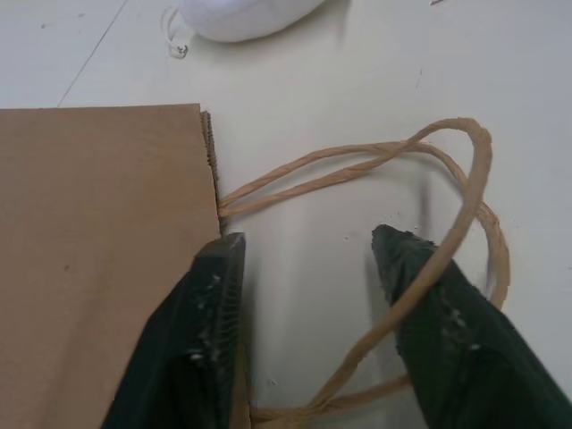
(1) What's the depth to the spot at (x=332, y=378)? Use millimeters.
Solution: 91mm.
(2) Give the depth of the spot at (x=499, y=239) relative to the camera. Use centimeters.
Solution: 10.0cm.
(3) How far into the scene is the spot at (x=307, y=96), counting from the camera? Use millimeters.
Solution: 154mm.
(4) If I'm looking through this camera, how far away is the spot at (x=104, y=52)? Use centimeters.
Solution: 23.3cm.
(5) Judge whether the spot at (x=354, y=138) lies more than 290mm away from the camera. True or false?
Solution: False.
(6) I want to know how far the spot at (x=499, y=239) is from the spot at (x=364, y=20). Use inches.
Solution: 5.1in.
